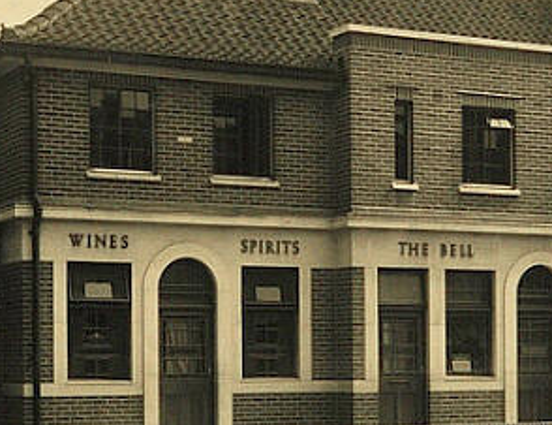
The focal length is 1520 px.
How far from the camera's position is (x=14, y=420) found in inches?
958

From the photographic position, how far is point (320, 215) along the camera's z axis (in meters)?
26.2

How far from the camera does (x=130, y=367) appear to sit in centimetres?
2463

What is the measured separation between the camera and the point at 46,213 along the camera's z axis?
23.9 m

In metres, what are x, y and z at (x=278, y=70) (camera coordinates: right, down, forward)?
(0.05, -2.38, 25.66)

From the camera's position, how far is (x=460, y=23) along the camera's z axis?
1137 inches

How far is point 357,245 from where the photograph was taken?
25756mm

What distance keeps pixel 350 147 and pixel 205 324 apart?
384cm

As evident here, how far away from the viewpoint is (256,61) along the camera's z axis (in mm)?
25495

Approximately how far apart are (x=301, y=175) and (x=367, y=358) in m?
3.32

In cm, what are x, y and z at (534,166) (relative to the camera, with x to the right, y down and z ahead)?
(466, -83, 2727)

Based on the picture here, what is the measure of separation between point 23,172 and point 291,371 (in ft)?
18.4

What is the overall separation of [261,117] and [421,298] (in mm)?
4181

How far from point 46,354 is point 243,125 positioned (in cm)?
521

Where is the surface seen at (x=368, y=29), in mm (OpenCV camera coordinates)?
(1570, -3092, 25706)

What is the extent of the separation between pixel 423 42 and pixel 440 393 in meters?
6.08

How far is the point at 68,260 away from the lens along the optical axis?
24246 millimetres

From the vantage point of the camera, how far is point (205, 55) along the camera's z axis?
25112mm
